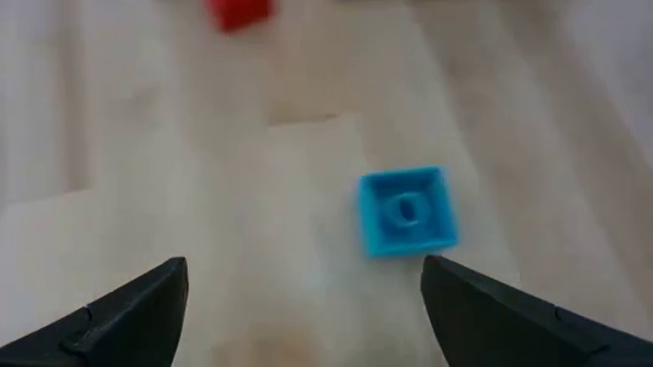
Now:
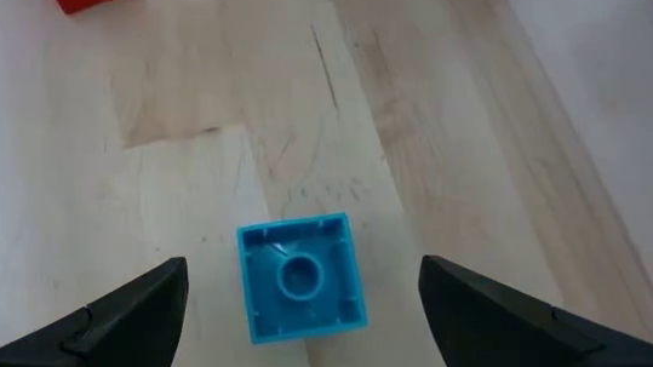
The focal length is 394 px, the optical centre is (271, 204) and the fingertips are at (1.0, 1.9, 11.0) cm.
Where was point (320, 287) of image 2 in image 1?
[422, 217]
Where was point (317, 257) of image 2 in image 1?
[419, 197]
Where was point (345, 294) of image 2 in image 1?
[440, 223]
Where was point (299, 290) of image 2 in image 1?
[407, 218]
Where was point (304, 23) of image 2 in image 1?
[397, 40]
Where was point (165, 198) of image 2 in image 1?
[299, 160]
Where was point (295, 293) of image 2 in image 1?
[403, 220]
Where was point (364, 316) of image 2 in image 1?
[455, 235]
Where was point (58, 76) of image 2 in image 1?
[218, 76]
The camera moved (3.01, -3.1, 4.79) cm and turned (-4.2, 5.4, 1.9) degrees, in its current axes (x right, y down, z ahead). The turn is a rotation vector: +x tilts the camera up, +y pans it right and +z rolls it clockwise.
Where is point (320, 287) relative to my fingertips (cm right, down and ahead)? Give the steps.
Same point in image 1: (422, 217)
Lens distortion: small
Without the rotation = (422, 217) rotated by (4.2, -5.4, -1.9) degrees = (381, 184)
Parallax in y = 184 − 287 = -103 px
Pixels from centre = 184 − 204 = -20 px
Depth = (focal length × move down − pixels from centre × move ahead) / parallax = (394 × (-3.1) − (-20) × 4.79) / (-103) = (-1221.4 − (-95.8)) / (-103) = -1125.6 / (-103) = 10.9 cm
Right of the camera = (x − centre x) × depth / focal length = (320 − 271) × 10.9 / 394 = 1.4 cm
Down from the camera = (y − centre y) × depth / focal length = (287 − 204) × 10.9 / 394 = 2.3 cm
Offset = (right, down, depth) − fingertips = (1.4, 2.3, 10.9) − (1.0, 1.9, 11.0) = (0.4, 0.4, -0.1) cm
Between the fingers? yes
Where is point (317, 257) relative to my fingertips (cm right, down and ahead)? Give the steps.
Same point in image 1: (419, 197)
Lens distortion: small
Without the rotation = (419, 197) rotated by (4.2, -5.4, -1.9) degrees = (378, 164)
Parallax in y = 164 − 257 = -93 px
Pixels from centre = 164 − 204 = -40 px
Depth = (focal length × move down − pixels from centre × move ahead) / parallax = (394 × (-3.1) − (-40) × 4.79) / (-93) = (-1221.4 − (-191.6)) / (-93) = -1029.8 / (-93) = 11.1 cm
Right of the camera = (x − centre x) × depth / focal length = (317 − 271) × 11.1 / 394 = 1.3 cm
Down from the camera = (y − centre y) × depth / focal length = (257 − 204) × 11.1 / 394 = 1.5 cm
Offset = (right, down, depth) − fingertips = (1.3, 1.5, 11.1) − (1.0, 1.9, 11.0) = (0.3, -0.4, 0.1) cm
Between the fingers? yes
